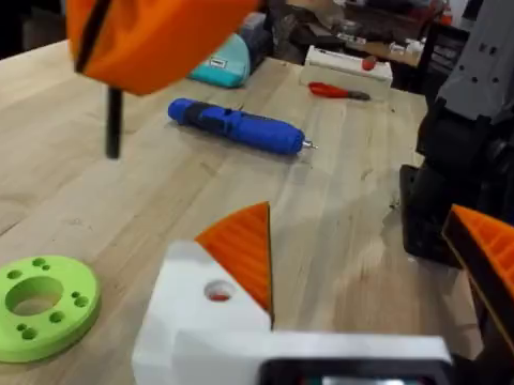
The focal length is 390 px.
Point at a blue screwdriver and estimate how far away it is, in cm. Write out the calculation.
Position in the image: (237, 124)
Edges: (168, 110), (312, 145)
Span in pixels = sqrt((312 - 168)^2 + (145 - 110)^2) = 148 px
True span: about 22.3 cm
Depth = focal length * true span / span in pixels = 390 * 22.3 / 148 = 58.8 cm
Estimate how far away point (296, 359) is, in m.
0.089
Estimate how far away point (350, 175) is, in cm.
55.7
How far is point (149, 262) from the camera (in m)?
0.364
